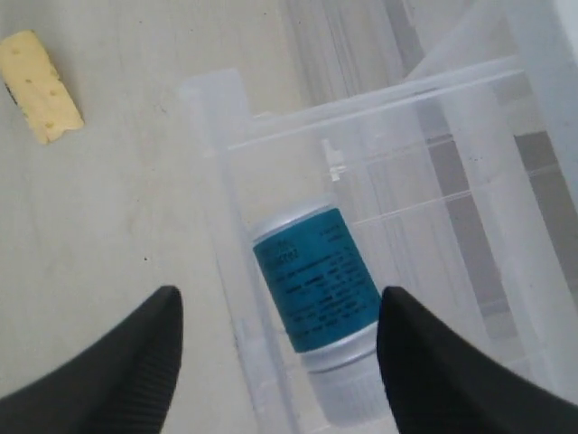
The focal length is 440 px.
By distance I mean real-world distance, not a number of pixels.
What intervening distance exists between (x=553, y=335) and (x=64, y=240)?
0.962 ft

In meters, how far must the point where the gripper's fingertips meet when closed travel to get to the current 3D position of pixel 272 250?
0.033

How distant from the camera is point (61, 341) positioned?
0.296m

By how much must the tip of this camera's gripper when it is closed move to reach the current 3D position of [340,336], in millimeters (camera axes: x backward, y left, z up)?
(-19, -17, -11)

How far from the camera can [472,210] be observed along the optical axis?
0.200 metres

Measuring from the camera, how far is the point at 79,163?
12.89 inches

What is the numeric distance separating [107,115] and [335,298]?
267mm

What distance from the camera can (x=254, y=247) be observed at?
0.155 m

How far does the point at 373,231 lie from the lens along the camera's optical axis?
284 mm

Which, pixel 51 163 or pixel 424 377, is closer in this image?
pixel 424 377

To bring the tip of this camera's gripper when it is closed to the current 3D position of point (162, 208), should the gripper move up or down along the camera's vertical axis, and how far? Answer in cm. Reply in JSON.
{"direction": "up", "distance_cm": 2.5}

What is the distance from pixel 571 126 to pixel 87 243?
0.966ft

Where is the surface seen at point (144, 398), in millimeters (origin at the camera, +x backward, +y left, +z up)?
(-90, 29, -40)

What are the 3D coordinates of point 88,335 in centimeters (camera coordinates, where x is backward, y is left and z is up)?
(-29.9, 13.3, -9.1)

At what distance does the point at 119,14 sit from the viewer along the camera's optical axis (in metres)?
0.363

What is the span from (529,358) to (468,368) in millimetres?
127

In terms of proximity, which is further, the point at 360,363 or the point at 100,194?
the point at 100,194

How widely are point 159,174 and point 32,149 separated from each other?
9.1 cm

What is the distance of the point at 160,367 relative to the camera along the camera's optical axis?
0.326 ft

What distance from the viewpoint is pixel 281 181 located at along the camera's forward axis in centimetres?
34.9

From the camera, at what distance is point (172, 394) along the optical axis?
10.8 cm

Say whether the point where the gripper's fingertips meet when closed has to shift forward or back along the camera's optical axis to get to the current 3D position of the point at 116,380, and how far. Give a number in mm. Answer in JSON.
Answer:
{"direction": "back", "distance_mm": 45}

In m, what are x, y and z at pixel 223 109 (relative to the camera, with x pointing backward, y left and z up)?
(-0.140, 0.020, 0.028)

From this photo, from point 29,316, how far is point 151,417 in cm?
24.8

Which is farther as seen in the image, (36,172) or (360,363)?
(36,172)

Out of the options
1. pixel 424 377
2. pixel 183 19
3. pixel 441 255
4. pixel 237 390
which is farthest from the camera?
pixel 183 19

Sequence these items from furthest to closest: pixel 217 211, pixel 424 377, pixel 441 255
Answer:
pixel 217 211 → pixel 441 255 → pixel 424 377
